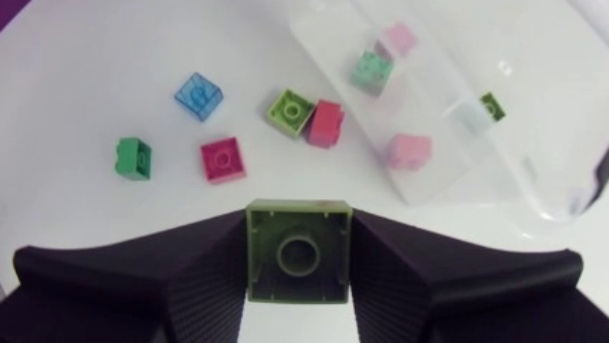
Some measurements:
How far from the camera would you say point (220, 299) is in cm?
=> Approximately 7.0 cm.
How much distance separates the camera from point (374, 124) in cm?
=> Approximately 29.3 cm.
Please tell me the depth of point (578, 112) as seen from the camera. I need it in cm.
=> Approximately 31.2 cm.
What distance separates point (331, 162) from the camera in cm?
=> Approximately 28.6 cm.
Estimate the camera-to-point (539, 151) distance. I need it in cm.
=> Approximately 29.6 cm.
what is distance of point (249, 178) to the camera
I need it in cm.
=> Approximately 28.0 cm.
